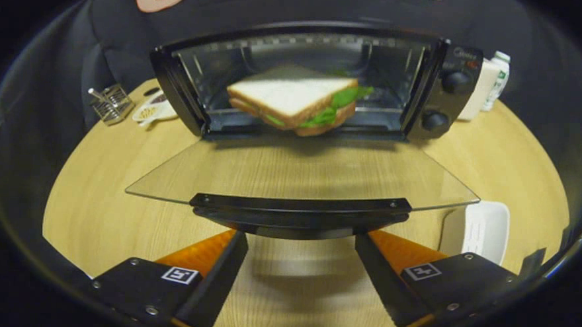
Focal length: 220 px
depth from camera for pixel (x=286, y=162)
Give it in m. Pixel (x=286, y=162) sits 0.301 m from the camera.
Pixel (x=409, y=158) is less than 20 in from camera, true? yes
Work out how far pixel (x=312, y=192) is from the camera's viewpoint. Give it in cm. Pixel (x=312, y=192) has a depth from the camera of 26.4 cm.
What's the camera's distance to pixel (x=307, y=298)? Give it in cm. The distance between the lens and pixel (x=307, y=298) is 17.7 cm.
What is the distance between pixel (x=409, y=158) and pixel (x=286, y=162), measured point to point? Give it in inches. Taking depth into account, pixel (x=409, y=158) and pixel (x=286, y=162) are 7.0 in apart.
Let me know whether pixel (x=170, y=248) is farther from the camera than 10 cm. yes
